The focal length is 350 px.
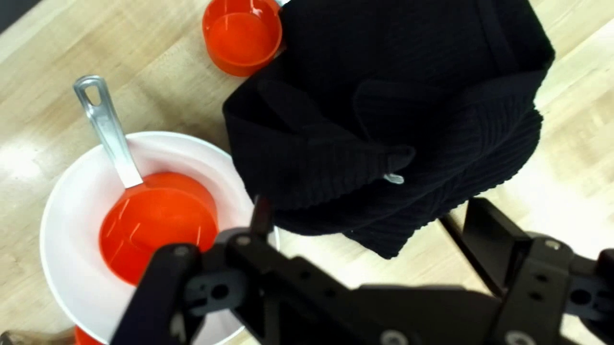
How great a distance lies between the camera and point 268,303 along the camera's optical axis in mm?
96

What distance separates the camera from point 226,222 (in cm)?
32.2

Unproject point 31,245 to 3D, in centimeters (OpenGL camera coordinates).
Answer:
(-26.2, -6.7, -33.3)

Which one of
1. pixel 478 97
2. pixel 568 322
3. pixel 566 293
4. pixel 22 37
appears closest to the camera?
pixel 566 293

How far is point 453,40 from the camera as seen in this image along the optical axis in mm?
293

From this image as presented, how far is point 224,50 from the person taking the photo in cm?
30.4

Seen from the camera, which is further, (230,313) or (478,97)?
(230,313)

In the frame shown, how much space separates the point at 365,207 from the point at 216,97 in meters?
0.171

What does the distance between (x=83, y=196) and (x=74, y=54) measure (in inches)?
5.40

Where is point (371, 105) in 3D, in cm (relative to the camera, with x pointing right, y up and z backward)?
(5.1, 5.6, -28.6)

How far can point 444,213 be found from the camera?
12.52 inches

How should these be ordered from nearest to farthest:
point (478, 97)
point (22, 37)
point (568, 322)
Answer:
point (478, 97) < point (22, 37) < point (568, 322)

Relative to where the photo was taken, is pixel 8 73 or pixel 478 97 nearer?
pixel 478 97

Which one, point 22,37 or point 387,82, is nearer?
point 387,82

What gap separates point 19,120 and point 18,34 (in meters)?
0.074

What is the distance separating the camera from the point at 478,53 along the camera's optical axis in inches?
11.64

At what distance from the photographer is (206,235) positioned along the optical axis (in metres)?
0.325

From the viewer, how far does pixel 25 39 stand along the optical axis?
1.007 feet

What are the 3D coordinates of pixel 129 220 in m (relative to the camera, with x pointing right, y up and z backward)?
(-0.151, -0.039, -0.296)

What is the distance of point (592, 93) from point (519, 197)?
4.59 inches

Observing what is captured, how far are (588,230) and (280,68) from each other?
0.339 metres

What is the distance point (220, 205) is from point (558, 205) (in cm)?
32.5

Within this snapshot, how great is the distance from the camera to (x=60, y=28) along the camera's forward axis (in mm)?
307
